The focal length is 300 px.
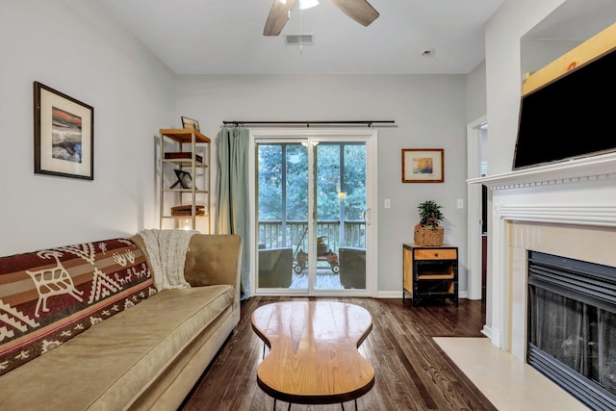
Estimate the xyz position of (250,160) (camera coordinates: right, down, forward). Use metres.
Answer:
(-0.72, -0.57, 3.71)

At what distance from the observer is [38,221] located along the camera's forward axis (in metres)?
1.83

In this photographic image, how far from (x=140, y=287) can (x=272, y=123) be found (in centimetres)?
236

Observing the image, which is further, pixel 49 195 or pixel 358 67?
pixel 358 67

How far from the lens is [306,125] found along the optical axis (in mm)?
3689

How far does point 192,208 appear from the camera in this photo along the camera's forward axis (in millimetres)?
3154

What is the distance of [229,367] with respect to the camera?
6.92ft

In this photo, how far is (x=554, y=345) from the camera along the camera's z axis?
1.95 m

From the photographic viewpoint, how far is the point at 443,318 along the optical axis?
3.03 meters

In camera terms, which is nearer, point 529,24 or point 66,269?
point 66,269

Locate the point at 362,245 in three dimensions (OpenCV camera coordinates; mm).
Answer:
(693, 515, 3764)

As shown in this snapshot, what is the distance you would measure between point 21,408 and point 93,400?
0.21 m

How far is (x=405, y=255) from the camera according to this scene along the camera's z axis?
356 centimetres

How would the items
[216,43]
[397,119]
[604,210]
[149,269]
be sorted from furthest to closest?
[397,119]
[216,43]
[149,269]
[604,210]

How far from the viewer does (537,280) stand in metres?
2.08

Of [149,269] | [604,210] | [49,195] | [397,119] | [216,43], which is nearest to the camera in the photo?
[604,210]

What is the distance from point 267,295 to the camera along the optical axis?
3.77m

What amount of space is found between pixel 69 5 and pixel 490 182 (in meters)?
3.33

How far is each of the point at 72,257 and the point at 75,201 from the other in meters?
0.55

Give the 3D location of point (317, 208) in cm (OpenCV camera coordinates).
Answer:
(12, 4, 377)

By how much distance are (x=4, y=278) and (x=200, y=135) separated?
2.23 m

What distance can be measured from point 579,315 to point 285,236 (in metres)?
2.82
